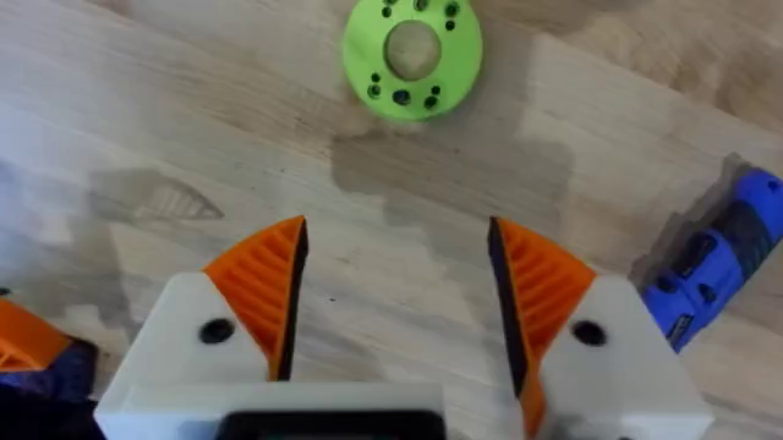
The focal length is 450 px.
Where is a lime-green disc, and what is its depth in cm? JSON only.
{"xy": [404, 99], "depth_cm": 29.7}
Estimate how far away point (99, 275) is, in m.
0.379
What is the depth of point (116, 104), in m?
0.322
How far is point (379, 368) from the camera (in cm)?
40.6
